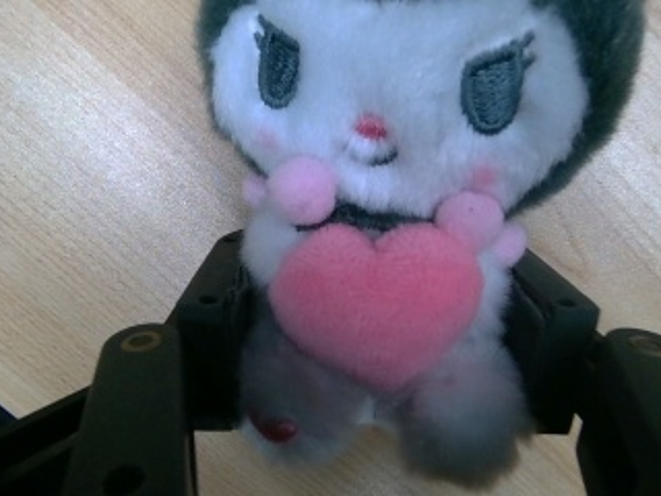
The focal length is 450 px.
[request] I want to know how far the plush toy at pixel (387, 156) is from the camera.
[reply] 5.6 centimetres
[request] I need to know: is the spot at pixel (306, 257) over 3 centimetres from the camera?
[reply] yep
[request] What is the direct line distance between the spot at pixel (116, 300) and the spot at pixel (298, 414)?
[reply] 7.0 centimetres
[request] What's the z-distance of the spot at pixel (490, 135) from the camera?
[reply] 6.1 centimetres
